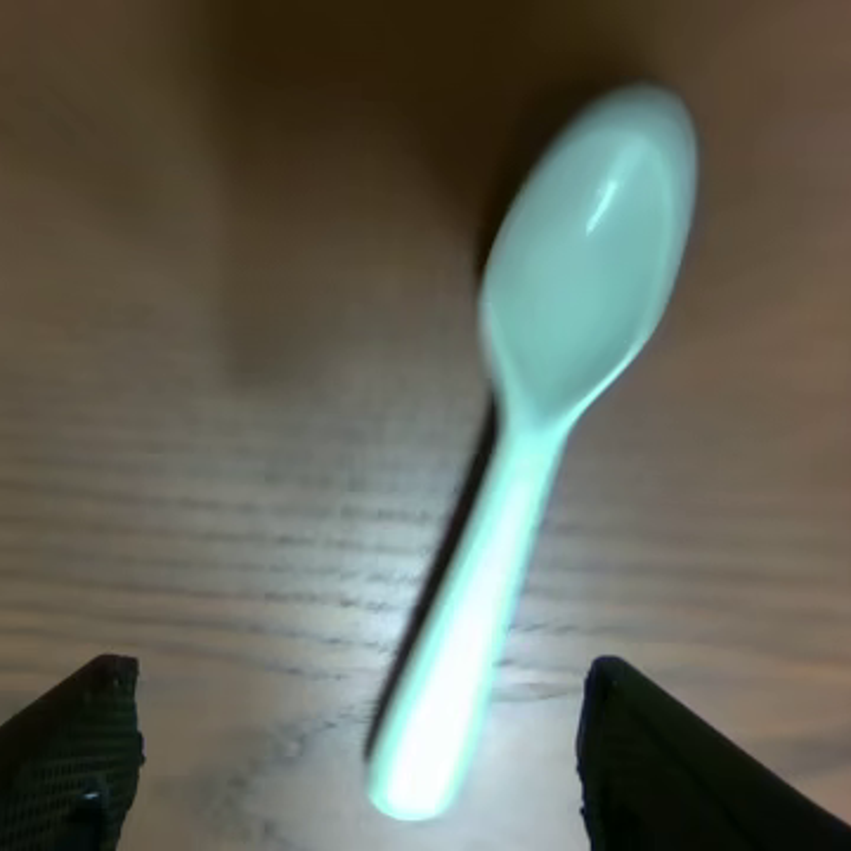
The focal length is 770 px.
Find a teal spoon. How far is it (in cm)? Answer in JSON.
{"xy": [585, 258], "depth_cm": 12.9}
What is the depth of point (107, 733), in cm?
8.7
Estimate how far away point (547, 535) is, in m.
0.156
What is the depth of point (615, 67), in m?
0.127
